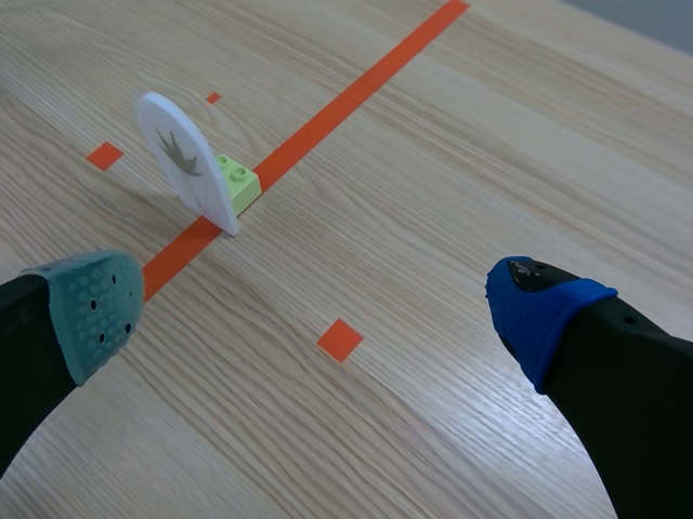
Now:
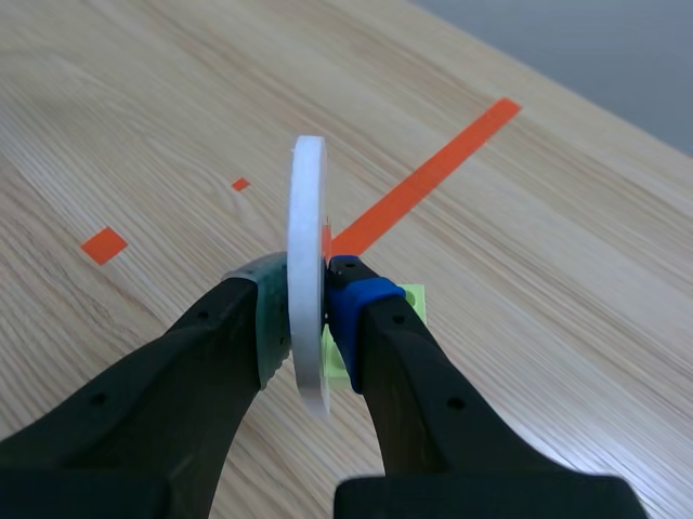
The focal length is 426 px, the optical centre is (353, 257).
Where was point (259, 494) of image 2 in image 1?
[241, 320]
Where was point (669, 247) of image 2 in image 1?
[604, 113]
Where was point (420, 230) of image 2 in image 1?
[371, 119]
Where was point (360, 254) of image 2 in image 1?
[317, 143]
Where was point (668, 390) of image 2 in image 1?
[589, 227]
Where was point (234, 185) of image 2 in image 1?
[208, 99]
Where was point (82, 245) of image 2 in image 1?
[87, 157]
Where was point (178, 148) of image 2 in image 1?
[158, 74]
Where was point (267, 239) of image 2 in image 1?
[239, 139]
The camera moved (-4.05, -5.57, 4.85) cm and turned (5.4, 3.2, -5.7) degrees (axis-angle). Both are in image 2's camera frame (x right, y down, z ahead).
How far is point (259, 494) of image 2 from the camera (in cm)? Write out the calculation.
In image 1: (241, 320)
Lens distortion: small
Corrected for the turn = (241, 320) rotated by (-5.4, -3.2, 5.7) degrees = (205, 350)
Shift in y = 350 − 494 = -144 px
Pixels from centre = 350 − 257 = 93 px
Depth = (focal length × move down − pixels from centre × move ahead) ÷ shift = (426 × (-5.57) − 93 × 4.85) ÷ (-144) = (-2372.82 − 451.05) ÷ (-144) = -2823.87 ÷ (-144) = 19.6 cm
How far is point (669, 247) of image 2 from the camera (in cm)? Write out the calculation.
In image 1: (604, 113)
Lens distortion: small
Corrected for the turn = (604, 113) rotated by (-5.4, -3.2, 5.7) degrees = (578, 183)
Shift in x = 578 − 669 = -91 px
Pixels from centre = 578 − 353 = 225 px
Depth = (focal length × move right − pixels from centre × move ahead) ÷ shift = (426 × (-4.05) − 225 × 4.85) ÷ (-91) = (-1725.3 − 1091.25) ÷ (-91) = -2816.55 ÷ (-91) = 31.0 cm
